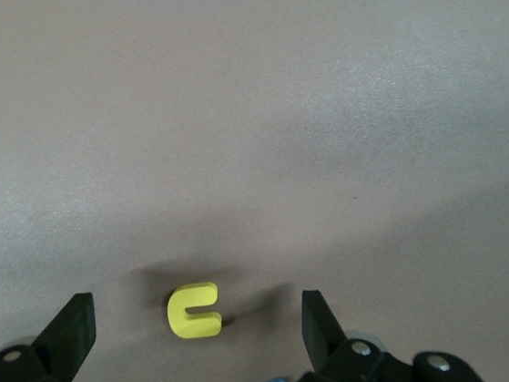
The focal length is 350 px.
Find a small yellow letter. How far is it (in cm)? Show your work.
Pixel: (187, 325)
Endpoints: (190, 285), (197, 337)
Size in the image = √((197 - 190)² + (337 - 285)²) = 52 px
Real size ≈ 2.5 cm
Depth = focal length · real size / size in the image = 350 · 2.5 / 52 = 16.8 cm
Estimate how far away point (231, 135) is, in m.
0.17
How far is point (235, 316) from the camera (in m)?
0.17
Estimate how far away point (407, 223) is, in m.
0.17
